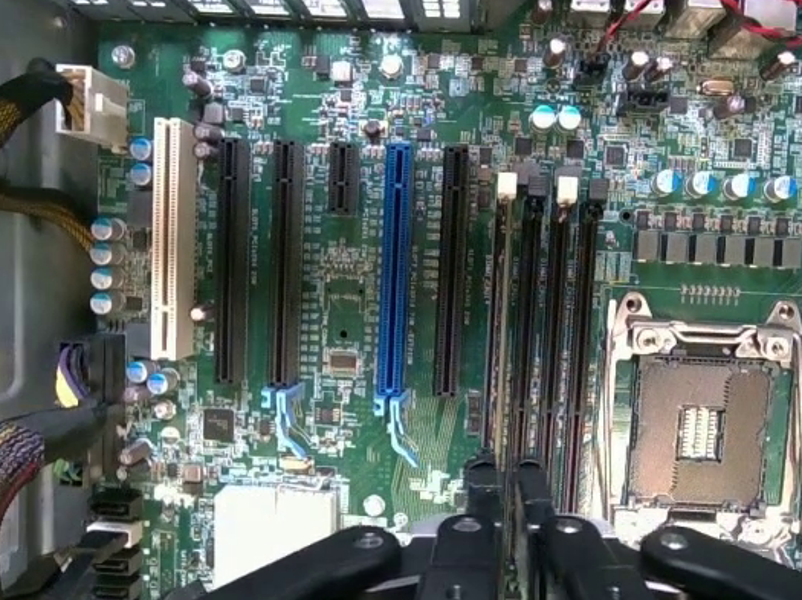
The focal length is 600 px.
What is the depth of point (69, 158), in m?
0.218
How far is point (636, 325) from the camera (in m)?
0.219
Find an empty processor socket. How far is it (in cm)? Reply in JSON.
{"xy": [709, 423], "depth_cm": 22.2}
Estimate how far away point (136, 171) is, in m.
0.216
